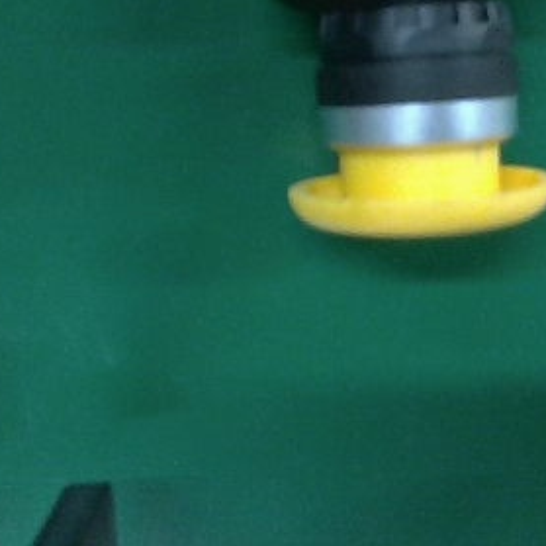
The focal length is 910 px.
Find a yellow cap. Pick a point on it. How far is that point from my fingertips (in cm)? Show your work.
Where the fingertips would meet: at (387, 506), depth ≈ 16.0 cm
Yellow cap: at (429, 190), depth ≈ 12.9 cm
Ahead = object depth − fingertip depth = 12.9 − 16.0 = -3.1 cm
Right of the fingertips ≈ 0.4 cm
Down from the fingertips ≈ -5.7 cm
Total distance = √(ahead² + right² + down²) = √((-3.1)² + 0.4² + (-5.7)²) = 6.5 cm
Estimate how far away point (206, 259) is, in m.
0.150
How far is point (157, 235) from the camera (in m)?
0.149
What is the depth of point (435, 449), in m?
0.161
